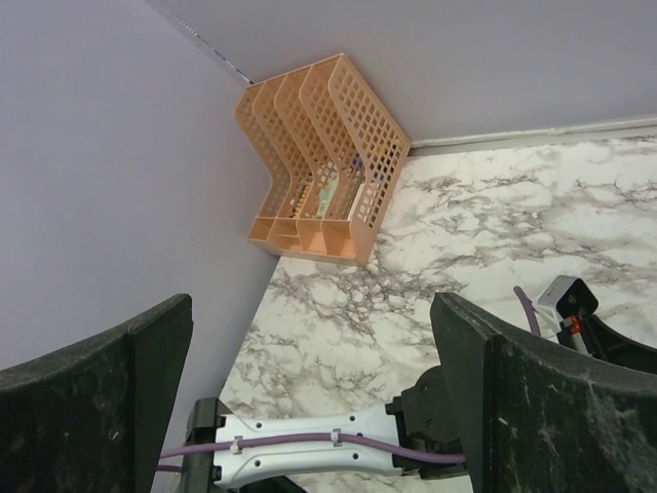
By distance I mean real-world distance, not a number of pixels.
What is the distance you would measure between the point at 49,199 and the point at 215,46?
47.9cm

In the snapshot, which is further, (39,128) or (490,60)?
(39,128)

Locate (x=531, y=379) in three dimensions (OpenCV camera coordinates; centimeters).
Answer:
(3.9, 2.5, 7.8)

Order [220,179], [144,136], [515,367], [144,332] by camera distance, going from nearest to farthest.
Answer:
[515,367], [144,332], [144,136], [220,179]

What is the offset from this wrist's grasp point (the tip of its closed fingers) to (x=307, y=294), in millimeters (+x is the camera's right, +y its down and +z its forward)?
(-45, 86, 772)

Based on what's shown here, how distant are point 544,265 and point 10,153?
2.939 feet

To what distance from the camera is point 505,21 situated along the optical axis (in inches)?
22.87

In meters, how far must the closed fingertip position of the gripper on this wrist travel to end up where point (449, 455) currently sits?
0.275

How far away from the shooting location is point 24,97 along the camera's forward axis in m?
0.685

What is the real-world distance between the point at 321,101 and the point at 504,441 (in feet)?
2.667

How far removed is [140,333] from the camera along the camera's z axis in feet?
0.349

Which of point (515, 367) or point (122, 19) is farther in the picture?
point (122, 19)

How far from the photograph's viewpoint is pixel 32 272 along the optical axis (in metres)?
0.711

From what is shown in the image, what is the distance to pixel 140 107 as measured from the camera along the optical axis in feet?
2.685

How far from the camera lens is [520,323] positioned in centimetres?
60.5

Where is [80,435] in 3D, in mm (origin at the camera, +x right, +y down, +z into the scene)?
(-50, 38, 81)

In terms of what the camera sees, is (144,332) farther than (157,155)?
No

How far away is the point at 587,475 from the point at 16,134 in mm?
875

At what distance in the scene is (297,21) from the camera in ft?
2.433

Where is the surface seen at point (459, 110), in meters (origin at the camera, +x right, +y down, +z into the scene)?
(0.251, -0.268, 0.783)

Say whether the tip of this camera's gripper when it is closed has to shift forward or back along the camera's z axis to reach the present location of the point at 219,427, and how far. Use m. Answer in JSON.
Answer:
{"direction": "forward", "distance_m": 0.238}

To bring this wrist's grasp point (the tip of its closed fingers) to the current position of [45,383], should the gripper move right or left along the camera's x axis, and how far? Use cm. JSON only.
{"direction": "left", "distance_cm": 4.5}

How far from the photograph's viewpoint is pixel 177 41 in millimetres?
861

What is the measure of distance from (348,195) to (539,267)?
430mm

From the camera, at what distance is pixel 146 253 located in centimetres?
85.0

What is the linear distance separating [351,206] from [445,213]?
0.219 meters

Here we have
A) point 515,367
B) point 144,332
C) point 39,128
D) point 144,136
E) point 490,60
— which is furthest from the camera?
point 144,136
